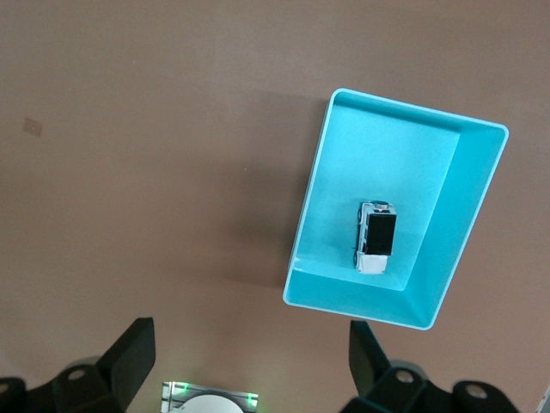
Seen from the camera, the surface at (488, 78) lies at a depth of 50.9 centimetres.
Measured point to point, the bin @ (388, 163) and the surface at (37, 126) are 57.9 centimetres apart.
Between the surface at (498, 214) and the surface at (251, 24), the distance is 51.5 centimetres.
